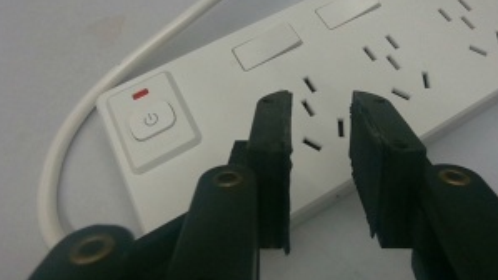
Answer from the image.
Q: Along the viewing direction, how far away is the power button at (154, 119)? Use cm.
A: 14.7 cm
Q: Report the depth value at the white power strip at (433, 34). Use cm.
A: 16.7 cm
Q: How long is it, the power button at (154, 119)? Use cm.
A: 1.8 cm
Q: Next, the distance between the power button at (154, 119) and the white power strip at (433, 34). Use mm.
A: 129 mm
